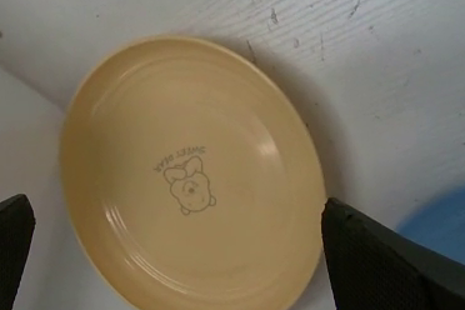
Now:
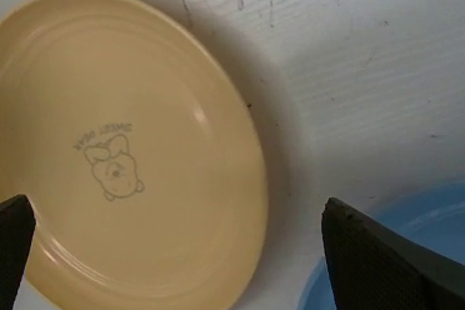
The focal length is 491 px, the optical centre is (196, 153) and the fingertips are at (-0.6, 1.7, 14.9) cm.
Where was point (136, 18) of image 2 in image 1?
[210, 57]
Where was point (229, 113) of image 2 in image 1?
[289, 132]
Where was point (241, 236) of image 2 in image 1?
[302, 240]
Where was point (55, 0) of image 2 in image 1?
[141, 47]
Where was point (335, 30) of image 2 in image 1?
[376, 59]
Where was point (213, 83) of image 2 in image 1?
[275, 108]
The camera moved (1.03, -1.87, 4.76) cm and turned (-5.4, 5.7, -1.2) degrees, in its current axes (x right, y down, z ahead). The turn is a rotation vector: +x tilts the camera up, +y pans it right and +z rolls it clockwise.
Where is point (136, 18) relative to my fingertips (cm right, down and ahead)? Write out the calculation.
Same point in image 1: (210, 57)
Lens distortion: small
Without the rotation = (210, 57) rotated by (5.4, -5.7, 1.2) degrees = (163, 7)
Shift in x = 163 - 136 = 27 px
Pixels from centre = 163 - 196 = -33 px
Depth = (focal length · move right - pixels from centre · move ahead) / shift = (491 · 1.03 - (-33) · 4.76) / 27 = (505.73 - (-157.08)) / 27 = 662.81 / 27 = 24.5 cm
Right of the camera = (x - centre x) · depth / focal length = (136 - 196) · 24.5 / 491 = -3.0 cm
Down from the camera = (y - centre y) · depth / focal length = (18 - 153) · 24.5 / 491 = -6.7 cm
From the fingertips = (right, down, depth) - fingertips = (-3.0, -6.7, 24.5) - (-0.6, 1.7, 14.9) = (-2.4, -8.4, 9.6) cm
Between the fingers? no
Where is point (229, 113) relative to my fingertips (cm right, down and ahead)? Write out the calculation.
Same point in image 1: (289, 132)
Lens distortion: small
Without the rotation = (289, 132) rotated by (5.4, -5.7, 1.2) degrees = (241, 87)
Shift in y = 87 - 113 = -26 px
Pixels from centre = 87 - 153 = -66 px
Depth = (focal length · move down - pixels from centre · move ahead) / shift = (491 · (-1.87) - (-66) · 4.76) / (-26) = (-918.17 - (-314.16)) / (-26) = -604.01 / (-26) = 23.2 cm
Right of the camera = (x - centre x) · depth / focal length = (229 - 196) · 23.2 / 491 = 1.6 cm
Down from the camera = (y - centre y) · depth / focal length = (113 - 153) · 23.2 / 491 = -1.9 cm
From the fingertips = (right, down, depth) - fingertips = (1.6, -1.9, 23.2) - (-0.6, 1.7, 14.9) = (2.2, -3.6, 8.3) cm
Between the fingers? no
